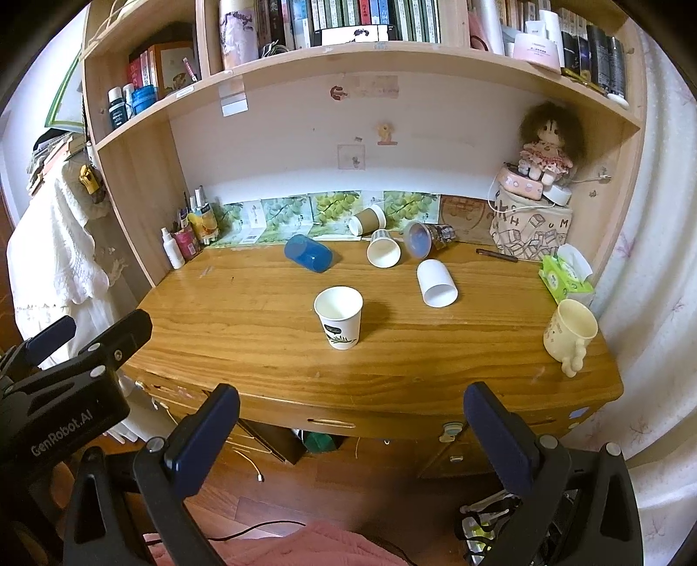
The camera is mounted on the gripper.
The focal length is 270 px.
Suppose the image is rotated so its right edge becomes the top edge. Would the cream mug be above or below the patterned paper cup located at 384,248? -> above
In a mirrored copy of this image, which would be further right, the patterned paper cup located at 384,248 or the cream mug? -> the patterned paper cup
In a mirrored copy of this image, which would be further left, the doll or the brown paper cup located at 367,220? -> the doll
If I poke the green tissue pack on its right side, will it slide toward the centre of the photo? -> yes
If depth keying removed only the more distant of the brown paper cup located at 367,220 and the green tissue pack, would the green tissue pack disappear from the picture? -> no
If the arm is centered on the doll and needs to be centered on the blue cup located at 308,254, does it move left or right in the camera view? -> left
